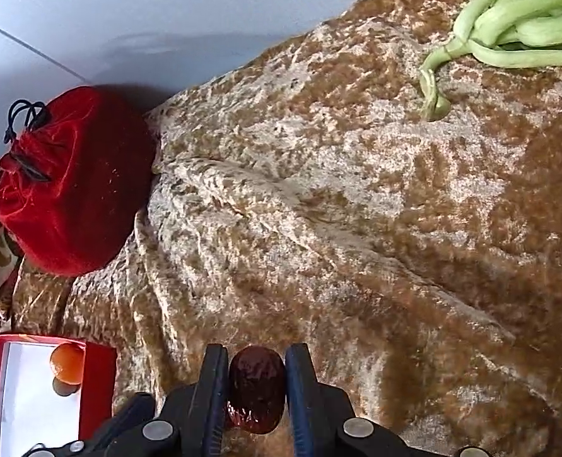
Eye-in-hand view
> what is distance of the red date at (257, 390) to the camera
In cm, please. Reply in plain English.
From the viewpoint of this photo, the red date at (257, 390) is 11.2 centimetres away.
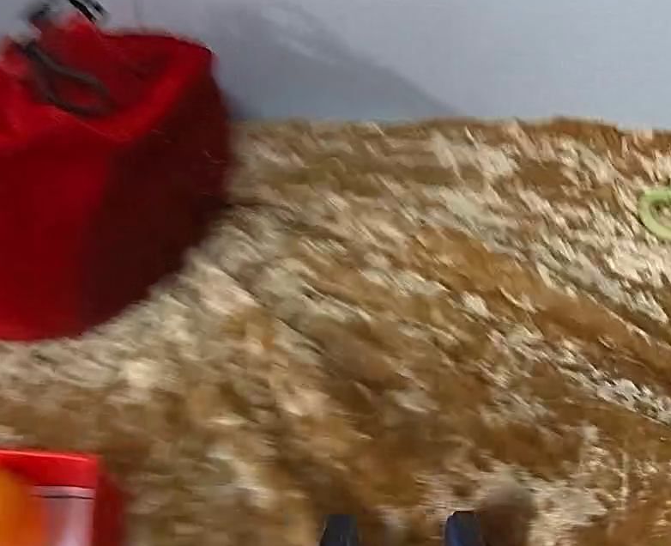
> what is distance of the orange fruit at (0, 521) to the camera
In cm, please. Reply in plain English.
From the viewpoint of this photo, the orange fruit at (0, 521) is 12.5 centimetres away.
